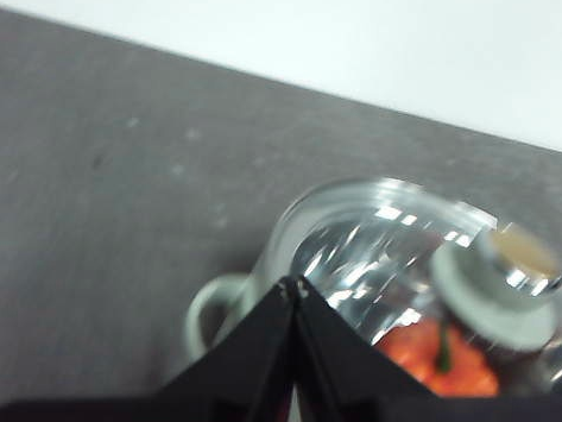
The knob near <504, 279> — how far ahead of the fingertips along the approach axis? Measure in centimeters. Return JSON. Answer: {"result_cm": 11.9}
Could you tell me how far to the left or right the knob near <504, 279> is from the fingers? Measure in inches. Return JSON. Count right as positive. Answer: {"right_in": 4.1}
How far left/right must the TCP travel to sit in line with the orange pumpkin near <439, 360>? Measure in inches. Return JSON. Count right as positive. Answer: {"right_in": 3.2}
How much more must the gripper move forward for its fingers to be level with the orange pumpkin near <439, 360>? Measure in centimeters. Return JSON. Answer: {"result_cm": 13.6}
